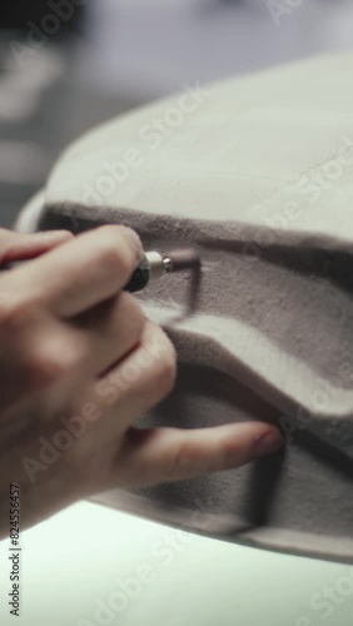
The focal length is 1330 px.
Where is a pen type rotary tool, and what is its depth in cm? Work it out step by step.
Pixel: (162, 267)
Opposite edges: (125, 287), (197, 253)
Size in the image = sqrt((197 - 125)^2 + (287 - 253)^2) = 80 px
Actual size: about 2.8 cm
Depth = focal length * actual size / size in the image = 1330 * 2.8 / 80 = 46.5 cm
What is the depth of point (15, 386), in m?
0.41
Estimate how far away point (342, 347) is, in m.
0.47
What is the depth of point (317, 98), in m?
0.56
